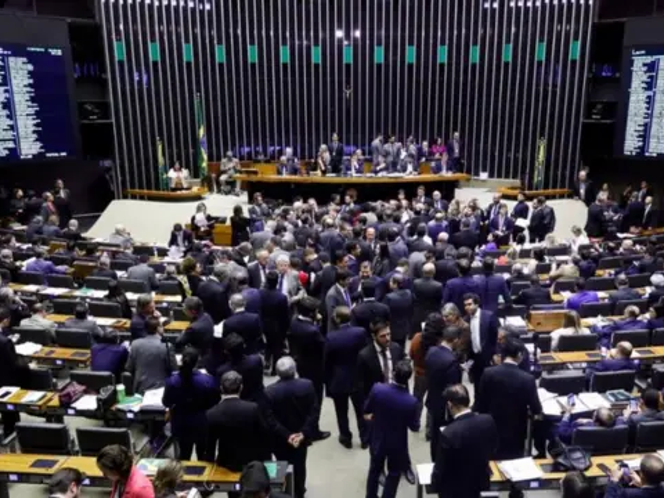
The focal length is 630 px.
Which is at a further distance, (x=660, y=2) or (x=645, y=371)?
(x=660, y=2)

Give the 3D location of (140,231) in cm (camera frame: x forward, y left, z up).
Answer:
(1485, 448, 41)

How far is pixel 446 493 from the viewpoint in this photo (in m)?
3.99

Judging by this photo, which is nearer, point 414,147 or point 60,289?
point 60,289

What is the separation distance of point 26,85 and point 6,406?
10624 mm

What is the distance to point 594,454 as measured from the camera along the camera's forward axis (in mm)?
4644

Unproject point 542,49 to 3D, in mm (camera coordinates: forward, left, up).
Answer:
(16896, -5746, 5443)

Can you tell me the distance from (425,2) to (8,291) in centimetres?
1478

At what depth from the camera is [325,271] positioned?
7.22 metres

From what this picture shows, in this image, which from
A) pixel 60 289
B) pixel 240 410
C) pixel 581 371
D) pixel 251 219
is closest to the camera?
pixel 240 410

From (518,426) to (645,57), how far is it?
38.7 feet

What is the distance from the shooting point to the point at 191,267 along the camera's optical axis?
7080mm

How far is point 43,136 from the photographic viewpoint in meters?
14.5

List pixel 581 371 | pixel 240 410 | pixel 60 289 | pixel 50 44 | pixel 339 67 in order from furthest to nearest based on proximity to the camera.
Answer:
pixel 339 67 > pixel 50 44 > pixel 60 289 > pixel 581 371 > pixel 240 410

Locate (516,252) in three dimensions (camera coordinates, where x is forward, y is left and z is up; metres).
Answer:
(9.98, -2.97, -0.06)

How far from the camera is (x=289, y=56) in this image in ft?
60.2

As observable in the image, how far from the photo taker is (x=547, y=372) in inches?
251

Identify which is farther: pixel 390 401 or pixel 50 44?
pixel 50 44

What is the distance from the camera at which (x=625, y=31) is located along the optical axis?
14327 mm

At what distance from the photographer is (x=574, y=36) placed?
16.3 metres

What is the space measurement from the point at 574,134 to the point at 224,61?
996cm

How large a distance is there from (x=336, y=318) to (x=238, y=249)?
3.32 metres

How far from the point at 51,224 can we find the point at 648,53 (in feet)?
42.3
